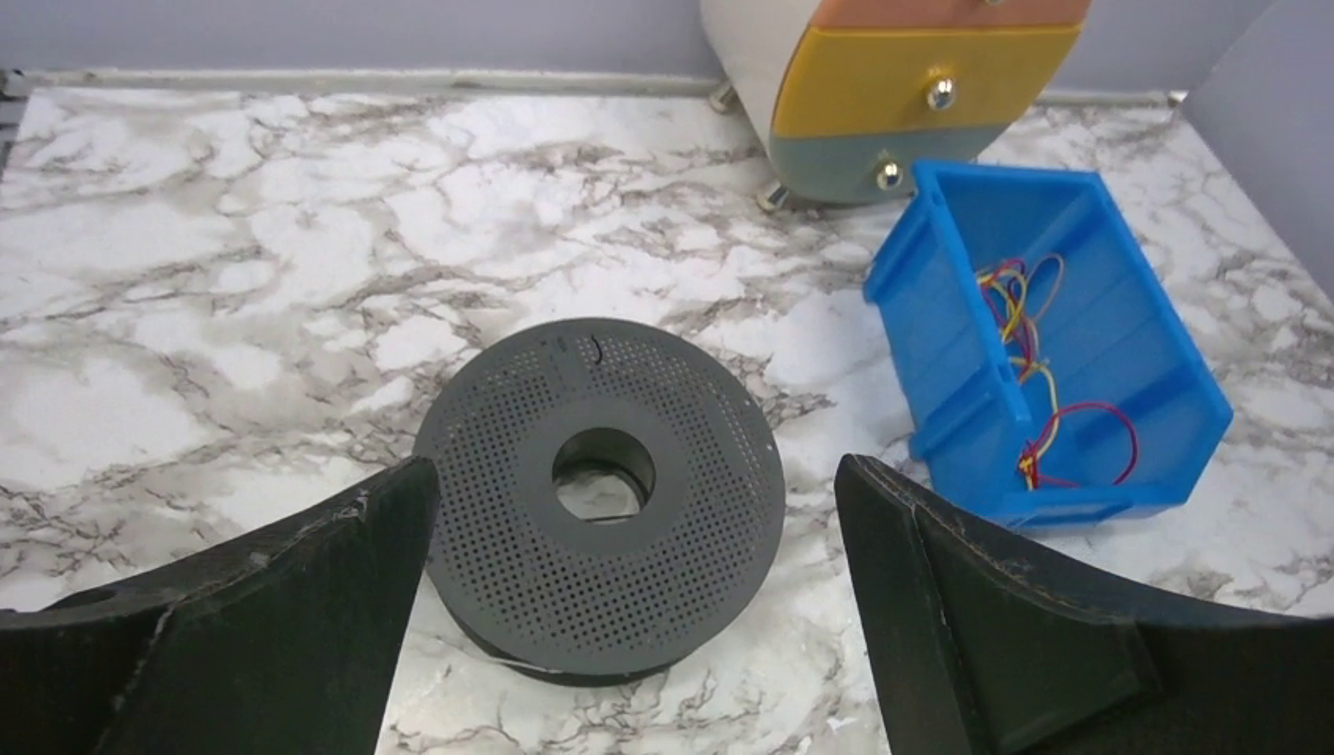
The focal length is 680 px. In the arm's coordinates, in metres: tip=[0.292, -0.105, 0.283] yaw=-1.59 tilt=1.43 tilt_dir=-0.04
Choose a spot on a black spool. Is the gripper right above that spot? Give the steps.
Black spool: pixel (590, 601)
Spot straight below the gripper: (578, 652)
Error right in the picture ≈ 0.005 m
Error up in the picture ≈ 0.023 m
Picture right, in the arm's axes = (cos(yaw), sin(yaw)) = (cos(-1.59), sin(-1.59)) = (-0.019, -1.000)
Picture up, in the arm's axes = (-sin(yaw), cos(yaw)) = (1.000, -0.019)
Move = error right × picture right + error up × picture up = 0.005 × (-0.019, -1.000) + 0.023 × (1.000, -0.019) = (0.023, -0.005) m
Goal = tip + move = (0.292, -0.105) + (0.023, -0.005) = (0.315, -0.110) m
Length of the move = √(0.023² + (-0.005)²) = 0.024 m
Lined up (within 0.02 m)? 0.024 ≥ 0.02, so no
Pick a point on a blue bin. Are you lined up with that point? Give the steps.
Blue bin: pixel (988, 213)
Spot straight below the gripper: (578, 652)
Error right in the picture ≈ 0.273 m
Error up in the picture ≈ 0.302 m
Picture right, in the arm's axes = (cos(yaw), sin(yaw)) = (cos(-1.59), sin(-1.59)) = (-0.019, -1.000)
Picture up, in the arm's axes = (-sin(yaw), cos(yaw)) = (1.000, -0.019)
Move = error right × picture right + error up × picture up = 0.273 × (-0.019, -1.000) + 0.302 × (1.000, -0.019) = (0.297, -0.279) m
Goal = tip + move = (0.292, -0.105) + (0.297, -0.279) = (0.589, -0.384) m
Length of the move = √(0.297² + (-0.279)²) = 0.407 m
Lined up (within 0.02 m)? 0.407 ≥ 0.02, so no
